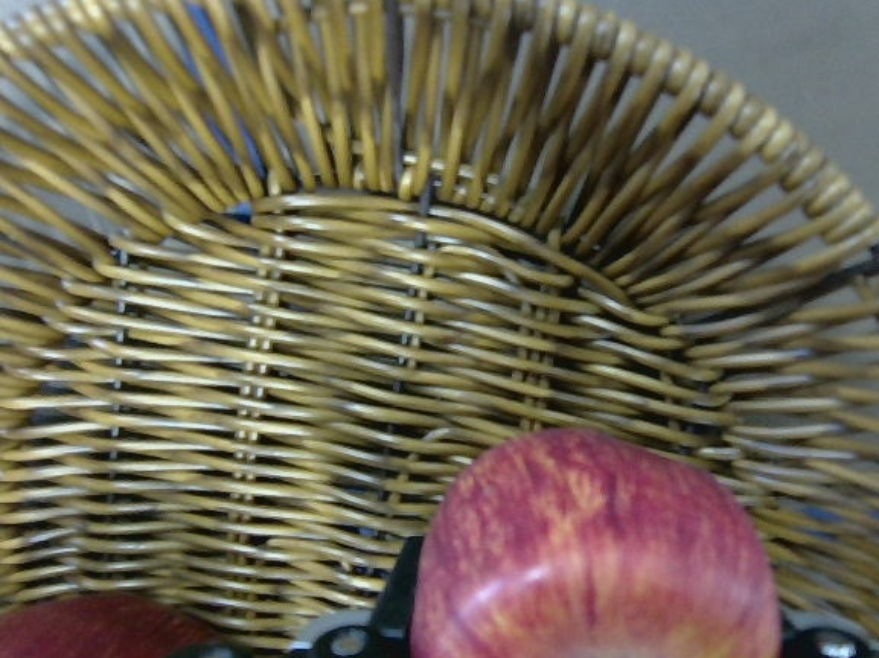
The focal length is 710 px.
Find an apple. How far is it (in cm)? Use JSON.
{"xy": [597, 574], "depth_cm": 10.1}
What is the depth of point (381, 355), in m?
0.16
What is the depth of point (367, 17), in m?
0.11
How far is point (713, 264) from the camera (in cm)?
13.7
